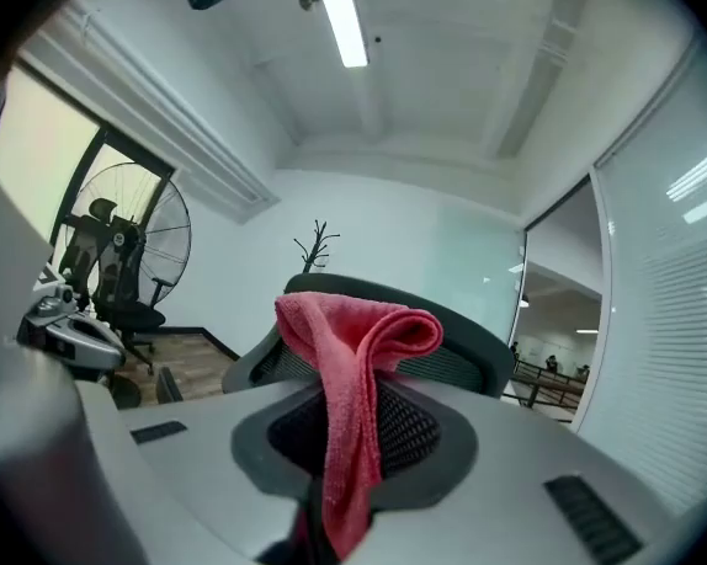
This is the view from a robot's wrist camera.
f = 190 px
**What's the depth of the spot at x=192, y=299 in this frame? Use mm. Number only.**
2005

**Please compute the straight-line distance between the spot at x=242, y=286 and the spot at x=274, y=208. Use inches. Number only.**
41

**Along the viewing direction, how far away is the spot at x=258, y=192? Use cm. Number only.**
210

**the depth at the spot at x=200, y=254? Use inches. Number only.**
77

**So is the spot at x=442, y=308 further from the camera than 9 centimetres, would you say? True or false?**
True.

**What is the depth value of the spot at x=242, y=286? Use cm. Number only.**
210

